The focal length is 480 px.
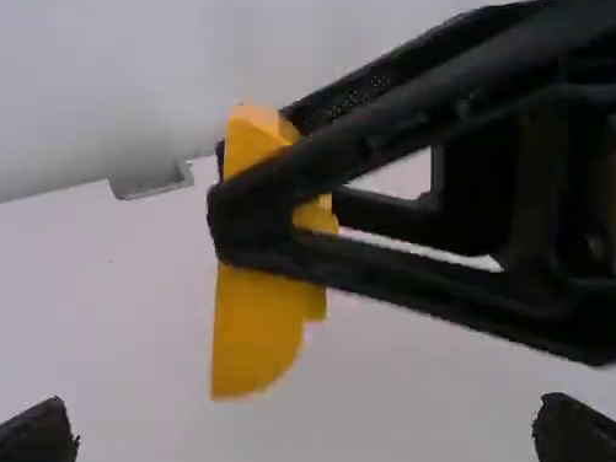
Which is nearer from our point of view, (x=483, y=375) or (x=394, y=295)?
(x=394, y=295)

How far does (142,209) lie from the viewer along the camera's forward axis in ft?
1.25

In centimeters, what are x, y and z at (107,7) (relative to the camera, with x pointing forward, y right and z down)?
(33.5, -13.9, -15.5)

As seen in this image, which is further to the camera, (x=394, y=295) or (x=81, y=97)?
(x=81, y=97)

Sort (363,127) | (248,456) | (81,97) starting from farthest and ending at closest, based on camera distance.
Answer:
(81,97)
(248,456)
(363,127)

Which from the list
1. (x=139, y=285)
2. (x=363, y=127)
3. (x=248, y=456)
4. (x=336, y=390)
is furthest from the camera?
(x=139, y=285)

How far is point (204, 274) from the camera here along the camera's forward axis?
1.140 ft

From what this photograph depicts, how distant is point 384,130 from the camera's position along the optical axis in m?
0.08

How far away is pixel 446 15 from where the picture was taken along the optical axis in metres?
0.49

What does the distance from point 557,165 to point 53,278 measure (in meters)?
0.33

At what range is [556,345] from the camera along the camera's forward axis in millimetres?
88

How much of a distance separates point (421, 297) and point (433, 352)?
26.0 cm

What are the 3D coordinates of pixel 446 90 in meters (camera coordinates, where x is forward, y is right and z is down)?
(0.077, 0.022, -0.022)

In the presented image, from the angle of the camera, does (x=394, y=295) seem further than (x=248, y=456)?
No

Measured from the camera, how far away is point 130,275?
338mm

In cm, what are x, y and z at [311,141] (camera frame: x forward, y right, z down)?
(8.3, 0.1, -1.5)

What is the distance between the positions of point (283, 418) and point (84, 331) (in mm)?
139

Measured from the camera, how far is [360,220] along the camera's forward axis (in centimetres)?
13.3

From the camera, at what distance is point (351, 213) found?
0.13 m

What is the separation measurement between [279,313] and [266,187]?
0.03 m

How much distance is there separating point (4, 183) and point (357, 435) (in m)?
0.33

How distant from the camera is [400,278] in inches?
3.49
